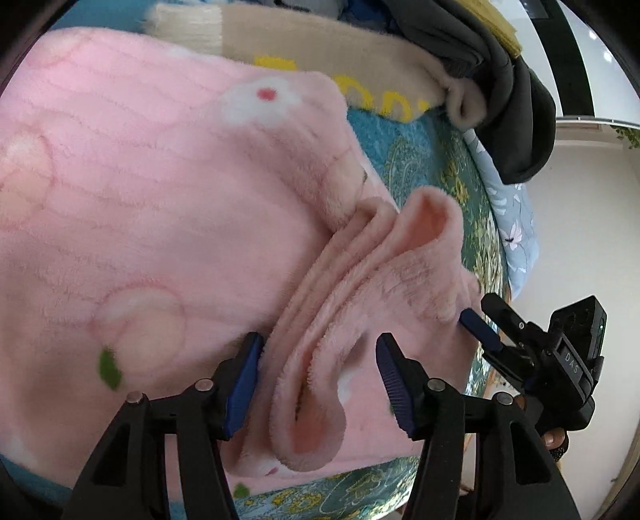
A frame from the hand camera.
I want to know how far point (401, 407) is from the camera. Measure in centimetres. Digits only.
7.6
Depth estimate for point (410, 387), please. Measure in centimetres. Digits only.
7.5
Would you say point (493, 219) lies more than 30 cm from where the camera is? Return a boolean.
true
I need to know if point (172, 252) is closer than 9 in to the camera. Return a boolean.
true
